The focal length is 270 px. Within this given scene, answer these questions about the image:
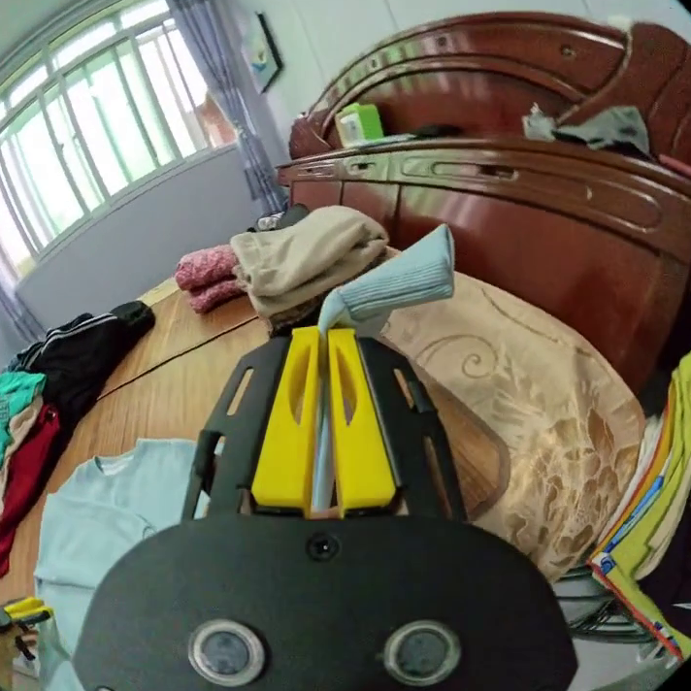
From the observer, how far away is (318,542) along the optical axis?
0.05 m

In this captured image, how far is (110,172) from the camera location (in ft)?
5.18

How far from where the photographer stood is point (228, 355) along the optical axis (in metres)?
0.80

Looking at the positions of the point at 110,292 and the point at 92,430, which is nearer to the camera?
the point at 92,430

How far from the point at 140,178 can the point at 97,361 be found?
6.487 ft

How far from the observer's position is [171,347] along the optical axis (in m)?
0.91

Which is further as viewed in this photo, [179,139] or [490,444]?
[179,139]

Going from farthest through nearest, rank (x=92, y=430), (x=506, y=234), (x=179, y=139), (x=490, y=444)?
(x=179, y=139) > (x=92, y=430) > (x=506, y=234) > (x=490, y=444)

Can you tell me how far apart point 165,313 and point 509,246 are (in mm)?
1423

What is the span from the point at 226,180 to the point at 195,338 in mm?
1947

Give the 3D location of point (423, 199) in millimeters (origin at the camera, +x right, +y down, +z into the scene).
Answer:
(235, -427, 715)

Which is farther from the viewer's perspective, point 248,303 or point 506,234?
point 248,303

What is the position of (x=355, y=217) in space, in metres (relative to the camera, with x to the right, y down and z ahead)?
(0.027, -0.301, 0.601)

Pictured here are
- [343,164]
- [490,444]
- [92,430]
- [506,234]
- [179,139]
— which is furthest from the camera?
[179,139]

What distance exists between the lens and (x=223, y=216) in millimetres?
2192

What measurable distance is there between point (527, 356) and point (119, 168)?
10.267 ft

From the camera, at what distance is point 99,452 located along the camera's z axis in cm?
58.6

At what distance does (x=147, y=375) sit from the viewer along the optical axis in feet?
2.70

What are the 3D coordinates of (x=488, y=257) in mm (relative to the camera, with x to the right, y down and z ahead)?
(344, -207, 580)

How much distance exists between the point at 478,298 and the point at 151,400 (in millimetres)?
956

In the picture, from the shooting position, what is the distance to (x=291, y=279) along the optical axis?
58.2cm

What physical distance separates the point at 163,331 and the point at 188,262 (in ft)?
1.08

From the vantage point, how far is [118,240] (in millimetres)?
1761
